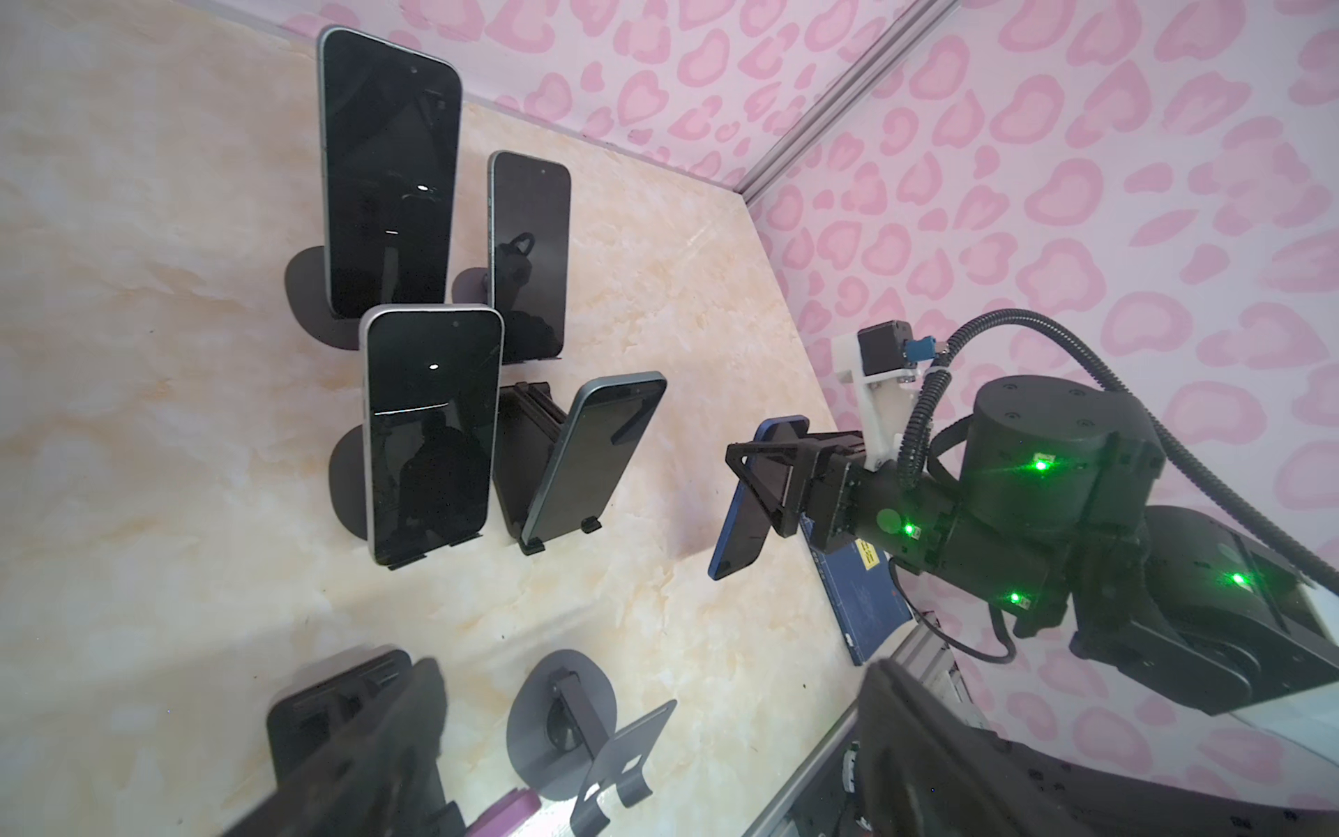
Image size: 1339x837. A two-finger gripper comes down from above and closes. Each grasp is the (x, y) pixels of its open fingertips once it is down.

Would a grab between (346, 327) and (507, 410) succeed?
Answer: No

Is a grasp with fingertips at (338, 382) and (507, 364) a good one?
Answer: Yes

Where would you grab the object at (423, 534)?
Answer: [[334, 376], [512, 380]]

